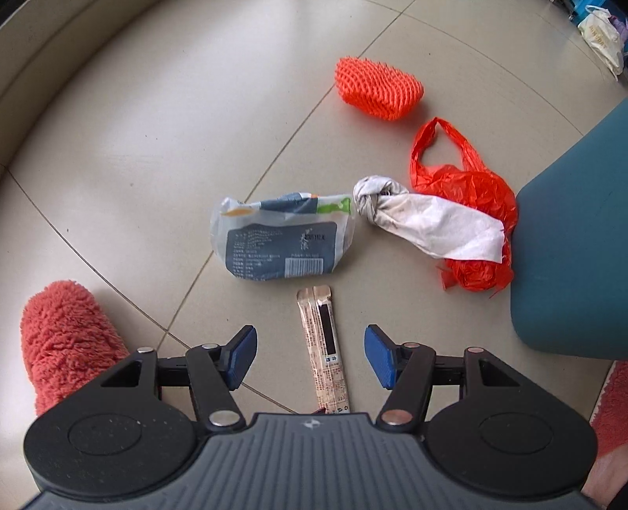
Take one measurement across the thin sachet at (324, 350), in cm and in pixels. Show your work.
Actual span ≈ 2.8 cm
Endpoints: (308, 353), (339, 348)
Apparent span = √((339 - 308)² + (353 - 348)²) = 31 px
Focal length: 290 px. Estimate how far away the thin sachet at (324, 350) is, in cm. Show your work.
Distance = focal length × actual span / apparent span = 290 × 2.8 / 31 = 26.2 cm
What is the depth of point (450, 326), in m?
0.258
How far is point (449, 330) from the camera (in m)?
0.258
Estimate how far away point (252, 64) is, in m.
0.321
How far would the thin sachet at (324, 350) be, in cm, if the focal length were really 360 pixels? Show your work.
Distance = focal length × actual span / apparent span = 360 × 2.8 / 31 = 32.5 cm
